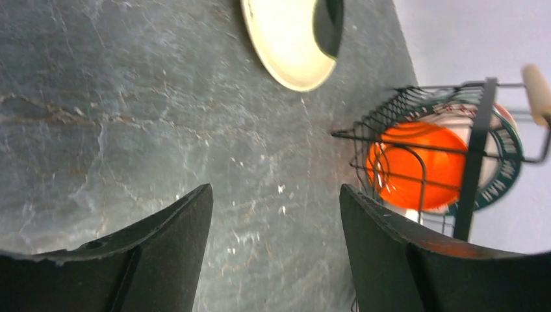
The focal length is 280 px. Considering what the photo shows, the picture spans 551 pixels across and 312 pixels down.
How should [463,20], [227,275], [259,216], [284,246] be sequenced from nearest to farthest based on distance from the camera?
[227,275] → [259,216] → [284,246] → [463,20]

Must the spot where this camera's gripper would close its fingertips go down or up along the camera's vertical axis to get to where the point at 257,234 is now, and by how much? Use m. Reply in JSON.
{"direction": "down", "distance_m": 0.053}

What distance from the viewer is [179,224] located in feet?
0.32

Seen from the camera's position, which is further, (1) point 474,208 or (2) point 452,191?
(2) point 452,191

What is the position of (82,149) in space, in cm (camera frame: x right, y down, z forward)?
(-9.8, -0.4, 13.9)

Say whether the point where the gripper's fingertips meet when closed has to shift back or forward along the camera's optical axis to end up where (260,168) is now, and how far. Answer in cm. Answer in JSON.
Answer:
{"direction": "forward", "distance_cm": 10.1}

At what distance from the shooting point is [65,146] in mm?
133

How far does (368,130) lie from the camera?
0.45 metres

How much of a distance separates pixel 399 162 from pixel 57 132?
1.400 ft

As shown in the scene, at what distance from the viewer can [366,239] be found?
104mm

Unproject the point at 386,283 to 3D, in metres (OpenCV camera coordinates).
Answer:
(0.033, 0.039, 0.086)

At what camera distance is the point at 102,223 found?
0.15 meters

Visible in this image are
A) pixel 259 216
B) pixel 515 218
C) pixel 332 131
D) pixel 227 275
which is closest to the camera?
pixel 227 275

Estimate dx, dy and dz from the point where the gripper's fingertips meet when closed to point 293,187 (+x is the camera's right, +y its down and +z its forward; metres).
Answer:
(0.016, 0.014, 0.150)

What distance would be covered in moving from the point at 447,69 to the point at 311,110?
50.8 centimetres

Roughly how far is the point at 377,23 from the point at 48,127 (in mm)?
430

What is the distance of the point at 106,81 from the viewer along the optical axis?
0.14 metres

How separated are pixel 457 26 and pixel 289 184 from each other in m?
0.47

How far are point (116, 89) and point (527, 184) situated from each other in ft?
2.88

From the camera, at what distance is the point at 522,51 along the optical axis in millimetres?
526

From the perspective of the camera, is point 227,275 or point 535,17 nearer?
point 227,275

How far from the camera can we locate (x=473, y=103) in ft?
1.27

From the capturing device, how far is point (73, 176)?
0.14m

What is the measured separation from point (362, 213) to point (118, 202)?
0.430ft

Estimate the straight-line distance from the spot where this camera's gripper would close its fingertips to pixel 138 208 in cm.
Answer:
8.5

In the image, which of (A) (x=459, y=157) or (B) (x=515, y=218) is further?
(B) (x=515, y=218)

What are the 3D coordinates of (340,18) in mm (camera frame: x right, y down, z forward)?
(64, -145, 292)
